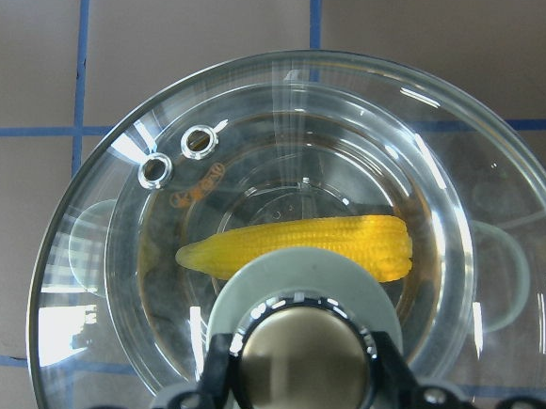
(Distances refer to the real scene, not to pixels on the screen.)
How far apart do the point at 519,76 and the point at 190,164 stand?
0.300 metres

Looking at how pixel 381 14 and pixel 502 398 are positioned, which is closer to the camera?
pixel 502 398

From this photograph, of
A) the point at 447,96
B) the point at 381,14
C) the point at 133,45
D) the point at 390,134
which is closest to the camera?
the point at 447,96

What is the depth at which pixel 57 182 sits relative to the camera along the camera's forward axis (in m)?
0.415

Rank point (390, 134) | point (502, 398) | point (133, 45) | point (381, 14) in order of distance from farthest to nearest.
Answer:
point (133, 45) → point (381, 14) → point (502, 398) → point (390, 134)

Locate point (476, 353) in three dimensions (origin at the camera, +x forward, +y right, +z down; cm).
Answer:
(22.1, 10.2, 7.5)

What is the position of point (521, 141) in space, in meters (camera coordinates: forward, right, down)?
(0.182, 0.105, -0.027)

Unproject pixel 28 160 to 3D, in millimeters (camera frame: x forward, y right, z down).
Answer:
(419, -237, -43)

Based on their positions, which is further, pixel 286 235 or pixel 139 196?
pixel 286 235

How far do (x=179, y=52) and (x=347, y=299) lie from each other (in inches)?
12.80

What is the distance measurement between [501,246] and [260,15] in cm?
29.2

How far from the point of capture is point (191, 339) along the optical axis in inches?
9.27

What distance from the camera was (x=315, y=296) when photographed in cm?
13.8

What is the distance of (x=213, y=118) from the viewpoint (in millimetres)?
211

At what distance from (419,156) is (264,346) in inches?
4.90

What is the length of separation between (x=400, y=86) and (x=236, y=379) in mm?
138

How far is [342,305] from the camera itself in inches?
5.38

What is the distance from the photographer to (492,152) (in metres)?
0.190

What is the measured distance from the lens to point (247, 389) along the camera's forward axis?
133 mm

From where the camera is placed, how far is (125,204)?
0.214 metres

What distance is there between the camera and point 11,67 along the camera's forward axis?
1.391 ft

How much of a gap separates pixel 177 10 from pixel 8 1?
7.01 inches
